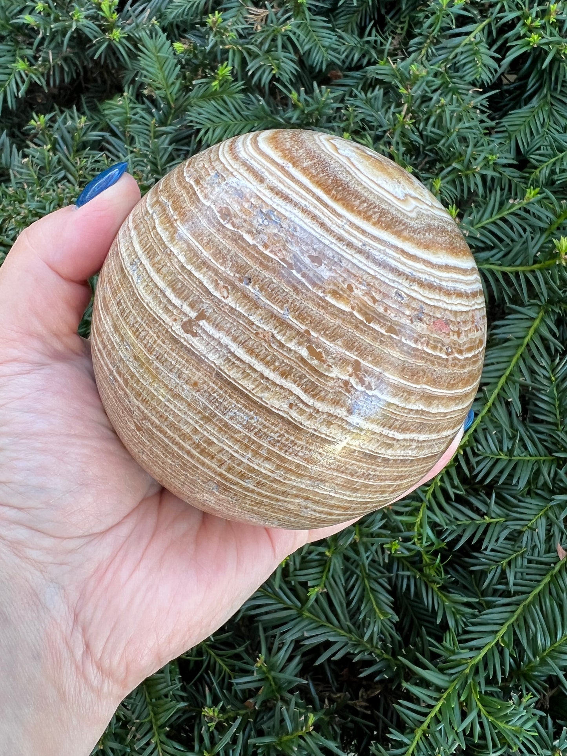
### the aragonite sphere at 288,329 how wide
(in centimetres)
10.8 centimeters

### What's the distance to the aragonite sphere at 288,329 from the camera position? (in centimetres)
24.6 centimeters

